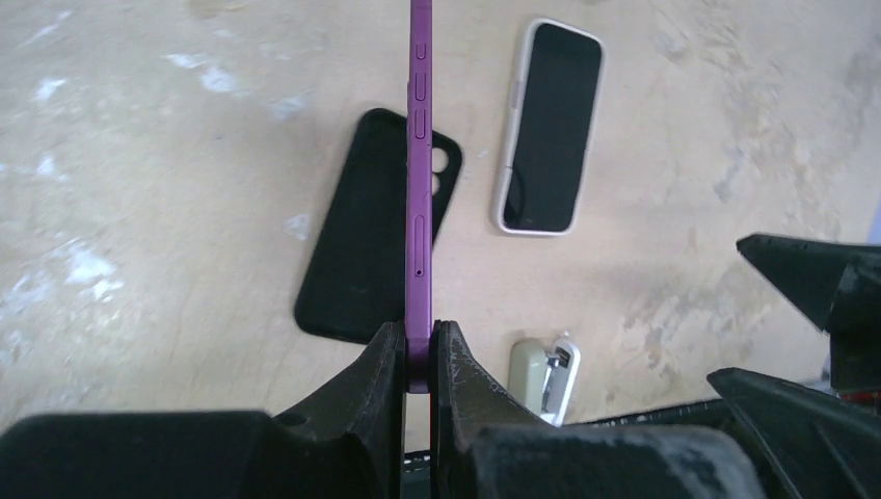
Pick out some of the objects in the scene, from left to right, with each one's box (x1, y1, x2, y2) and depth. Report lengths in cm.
1. black phone case: [294, 108, 462, 344]; 30.0 cm
2. white smartphone: [493, 18, 604, 236]; 32.0 cm

